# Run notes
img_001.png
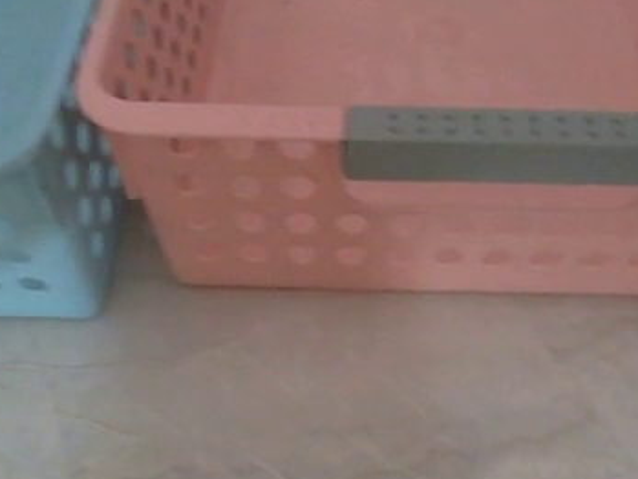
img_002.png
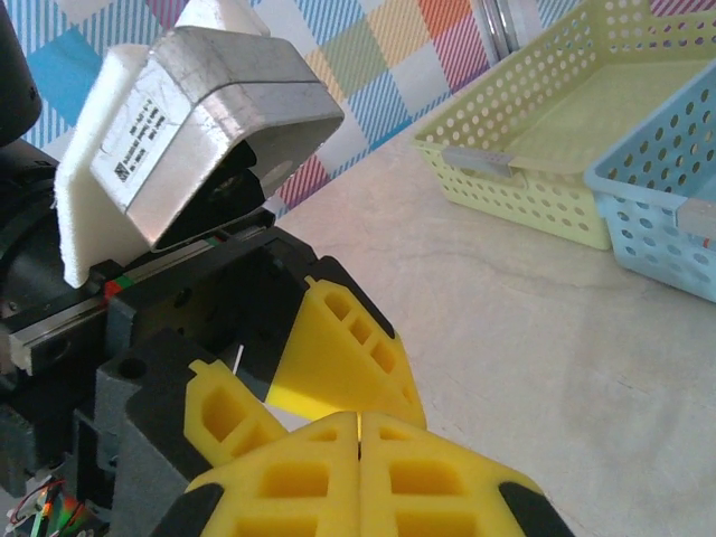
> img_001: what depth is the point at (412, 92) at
Approximately 29.5 cm
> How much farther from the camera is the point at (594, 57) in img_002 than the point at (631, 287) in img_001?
27.5 cm
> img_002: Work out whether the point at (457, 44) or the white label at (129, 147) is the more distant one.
The point at (457, 44)
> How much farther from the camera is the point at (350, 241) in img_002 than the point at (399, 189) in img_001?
33.1 cm
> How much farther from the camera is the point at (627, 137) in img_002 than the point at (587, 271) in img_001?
5.3 cm
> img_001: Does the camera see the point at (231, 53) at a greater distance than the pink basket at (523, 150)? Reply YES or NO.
YES
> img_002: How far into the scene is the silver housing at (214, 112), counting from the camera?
Approximately 8.1 cm
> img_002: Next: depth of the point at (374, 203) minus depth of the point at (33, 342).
Approximately 46.3 cm
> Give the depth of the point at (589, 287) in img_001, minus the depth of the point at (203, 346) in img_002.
8.5 cm
